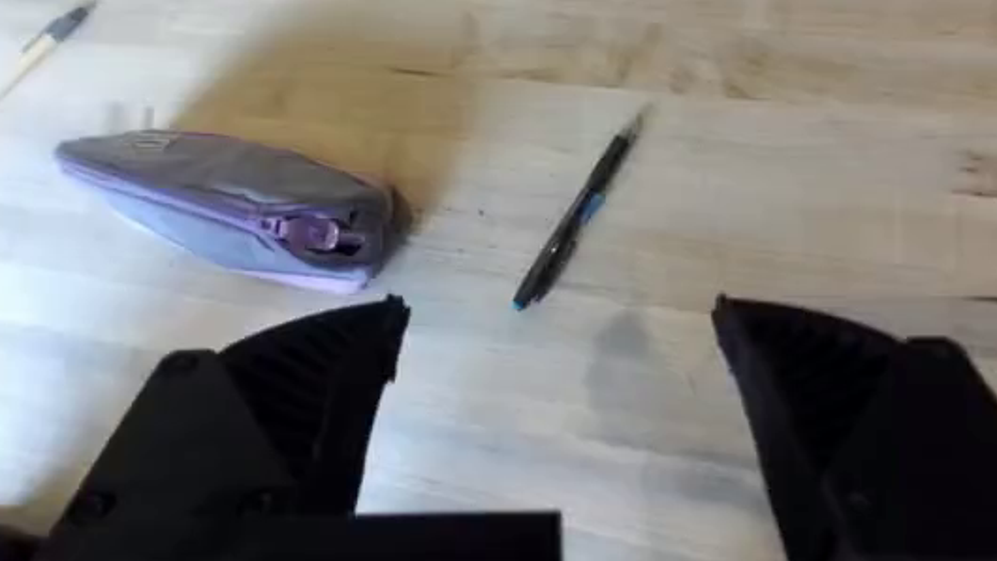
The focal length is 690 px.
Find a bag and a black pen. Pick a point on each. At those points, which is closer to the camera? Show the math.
Bag: at (226, 208), depth ≈ 40.2 cm
Black pen: at (580, 213), depth ≈ 44.7 cm
Depths: 40.2 < 44.7
Answer: bag
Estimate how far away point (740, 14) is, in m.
0.445
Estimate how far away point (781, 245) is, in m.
0.423
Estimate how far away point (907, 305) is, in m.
0.403
